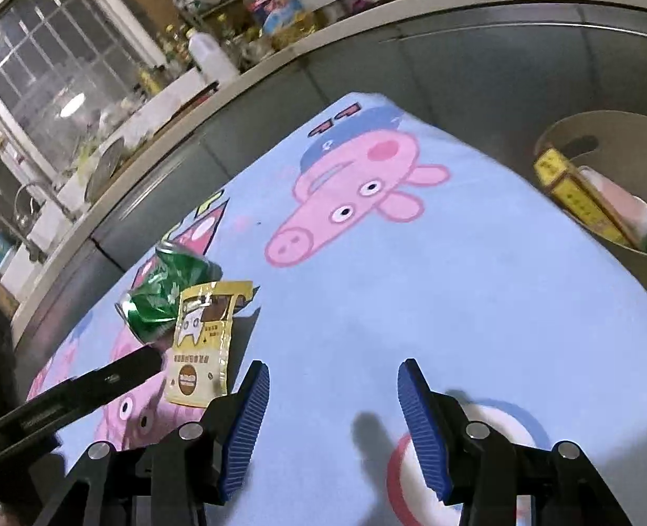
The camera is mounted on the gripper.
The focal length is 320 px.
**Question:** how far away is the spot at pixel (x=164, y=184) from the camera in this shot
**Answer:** 747 mm

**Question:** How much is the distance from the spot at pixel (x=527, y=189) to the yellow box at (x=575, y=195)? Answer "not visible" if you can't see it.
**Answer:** 43 mm

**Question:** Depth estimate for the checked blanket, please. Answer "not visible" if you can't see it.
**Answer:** not visible

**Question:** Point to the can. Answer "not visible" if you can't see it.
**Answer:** (x=161, y=284)

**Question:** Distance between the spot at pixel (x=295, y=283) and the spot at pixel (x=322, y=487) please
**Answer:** 140 mm

